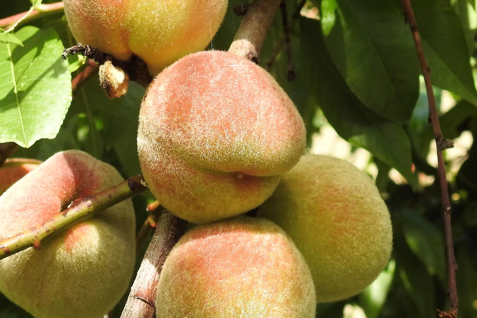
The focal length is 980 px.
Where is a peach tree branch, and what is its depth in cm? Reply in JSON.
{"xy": [434, 118], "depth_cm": 37.6}
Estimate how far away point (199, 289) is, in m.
0.30
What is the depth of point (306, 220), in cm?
33.7
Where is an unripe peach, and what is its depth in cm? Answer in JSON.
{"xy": [70, 253], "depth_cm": 32.7}
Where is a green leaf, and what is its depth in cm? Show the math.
Location: (350, 106)
Endpoints: (301, 20), (412, 183)
Span in pixels = sqrt((412 - 301)^2 + (183 - 20)^2) = 197 px
True span ≈ 8.3 cm
Distance from the camera = focal length * true span / span in pixels = 980 * 8.3 / 197 = 41.3 cm
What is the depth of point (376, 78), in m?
0.40
